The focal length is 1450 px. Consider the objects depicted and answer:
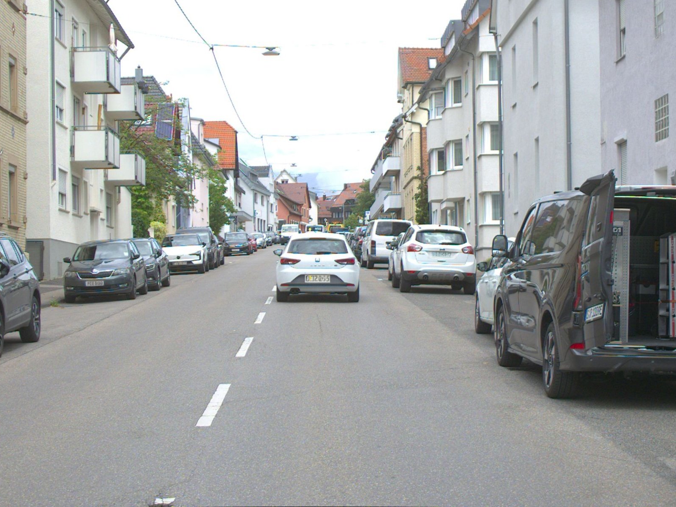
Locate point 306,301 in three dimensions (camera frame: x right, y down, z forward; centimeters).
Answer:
(-64, 99, 2977)

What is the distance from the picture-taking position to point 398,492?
8.55m

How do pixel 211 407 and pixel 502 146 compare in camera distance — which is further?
pixel 502 146

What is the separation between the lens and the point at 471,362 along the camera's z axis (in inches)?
667

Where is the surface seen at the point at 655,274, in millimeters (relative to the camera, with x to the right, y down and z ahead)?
(3291, 214, 15084)

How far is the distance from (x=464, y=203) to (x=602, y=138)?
30346mm

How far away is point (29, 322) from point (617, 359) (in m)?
9.70

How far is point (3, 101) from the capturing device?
1486 inches

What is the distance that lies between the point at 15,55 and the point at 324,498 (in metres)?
33.1

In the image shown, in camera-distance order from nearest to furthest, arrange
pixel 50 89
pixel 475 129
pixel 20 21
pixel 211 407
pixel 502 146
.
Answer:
pixel 211 407, pixel 20 21, pixel 50 89, pixel 502 146, pixel 475 129

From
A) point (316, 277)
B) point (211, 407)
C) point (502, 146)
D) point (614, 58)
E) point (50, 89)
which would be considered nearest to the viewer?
point (211, 407)

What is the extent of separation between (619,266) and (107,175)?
47.6m

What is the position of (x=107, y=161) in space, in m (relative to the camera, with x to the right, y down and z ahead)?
(-8.31, -3.32, 52.09)

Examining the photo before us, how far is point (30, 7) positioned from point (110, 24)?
669 inches

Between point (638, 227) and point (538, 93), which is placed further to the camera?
point (538, 93)

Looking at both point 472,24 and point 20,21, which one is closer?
point 20,21

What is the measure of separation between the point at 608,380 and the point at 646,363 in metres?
0.90

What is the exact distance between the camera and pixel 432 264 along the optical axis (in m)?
34.9

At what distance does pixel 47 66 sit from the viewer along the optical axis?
4695 centimetres

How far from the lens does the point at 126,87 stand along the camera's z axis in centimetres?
5306

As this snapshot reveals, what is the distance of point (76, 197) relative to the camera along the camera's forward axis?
5049 cm

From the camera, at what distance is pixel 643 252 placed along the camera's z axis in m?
12.9

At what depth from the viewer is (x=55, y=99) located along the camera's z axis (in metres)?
47.0
